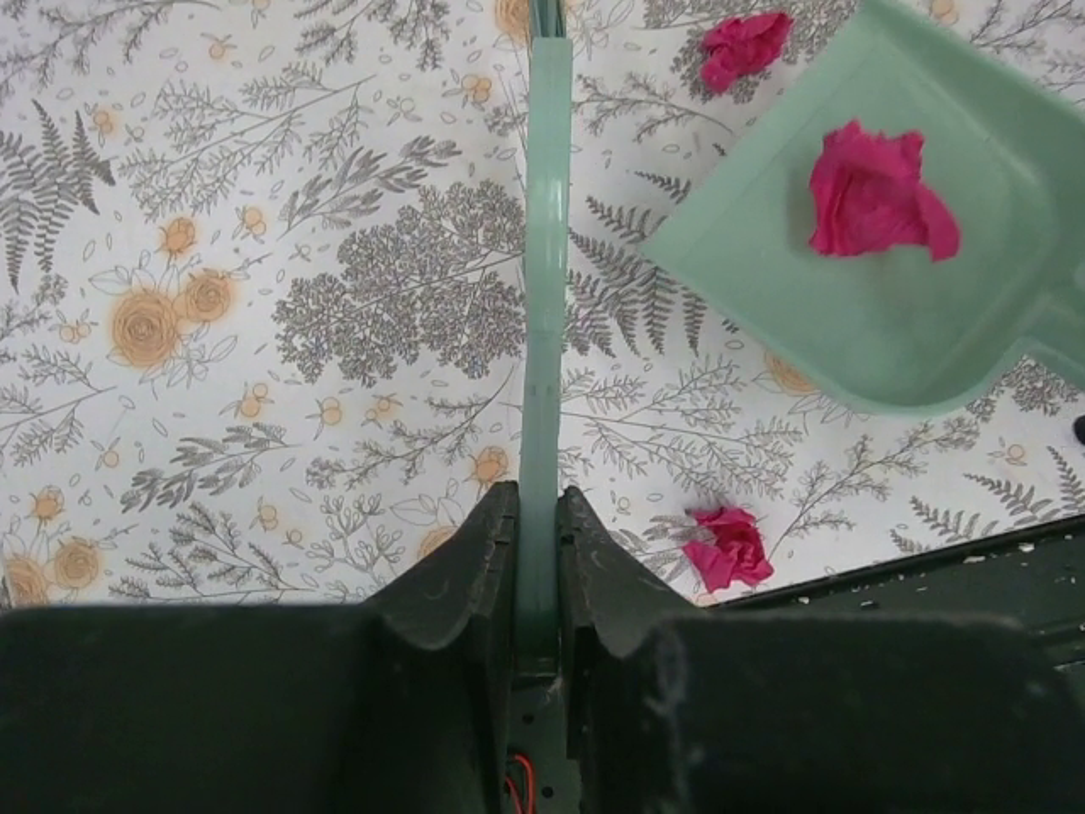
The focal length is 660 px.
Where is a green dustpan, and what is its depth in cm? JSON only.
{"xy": [899, 331], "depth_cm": 25.1}
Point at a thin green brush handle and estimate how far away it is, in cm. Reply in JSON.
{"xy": [551, 51], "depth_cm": 15.7}
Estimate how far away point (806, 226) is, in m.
0.254
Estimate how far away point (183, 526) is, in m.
0.371
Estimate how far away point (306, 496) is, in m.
0.365
